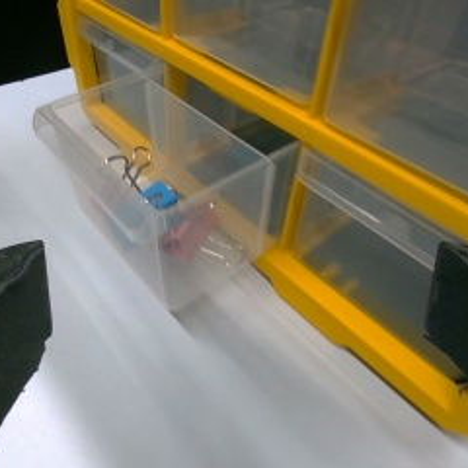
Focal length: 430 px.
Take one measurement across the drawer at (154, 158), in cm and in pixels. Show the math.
Actual size ≈ 13.9 cm
Endpoints: (96, 89), (243, 265)
Size in the image = √((243 - 96)² + (265 - 89)²) = 229 px
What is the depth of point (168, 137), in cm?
28.1
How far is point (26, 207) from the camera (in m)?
0.335
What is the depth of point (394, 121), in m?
0.169
